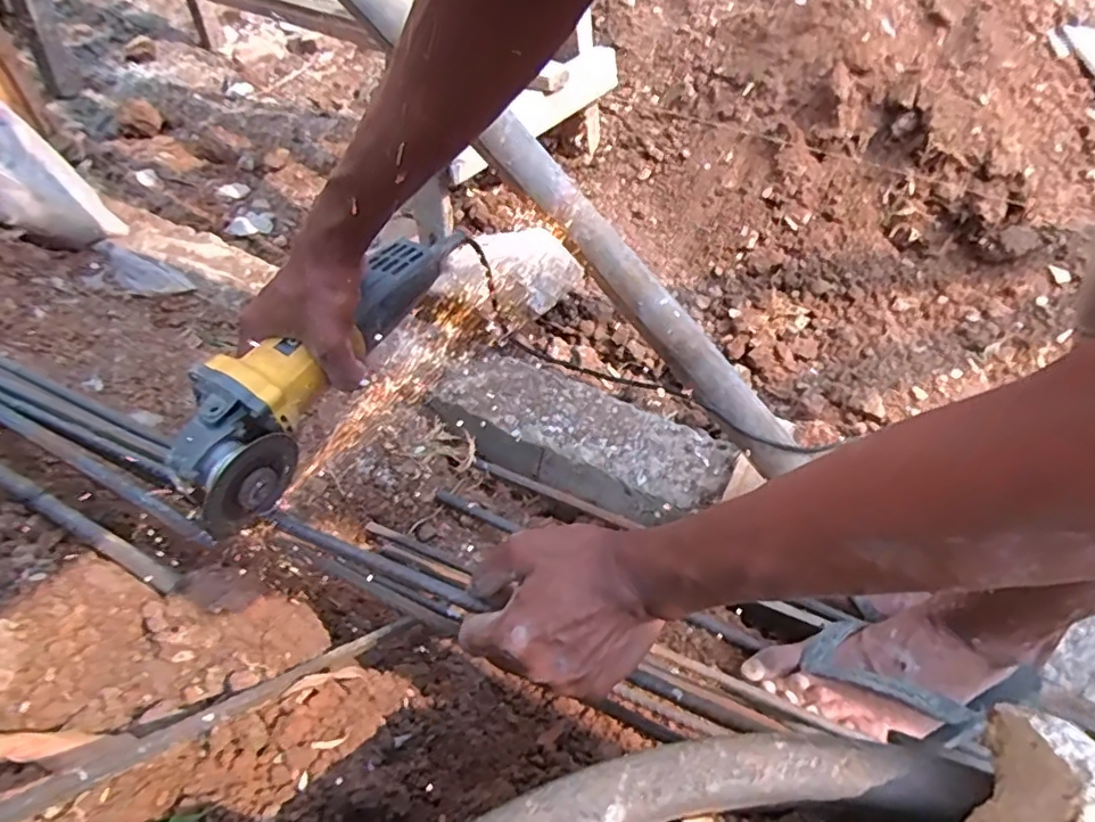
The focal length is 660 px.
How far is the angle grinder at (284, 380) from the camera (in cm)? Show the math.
Endpoints: (456, 231), (222, 538)
Real span: about 29.9 cm
Apparent span = sqrt((456 - 222)^2 + (538 - 231)^2) = 386 px
Depth = focal length * real span / apparent span = 660 * 29.9 / 386 = 51.1 cm
